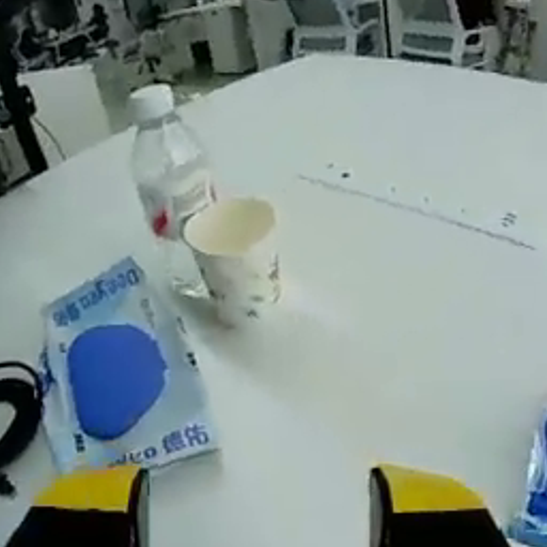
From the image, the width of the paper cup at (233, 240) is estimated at 54mm.
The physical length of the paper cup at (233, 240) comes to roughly 88mm.
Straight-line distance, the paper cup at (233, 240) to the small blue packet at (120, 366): 126mm.
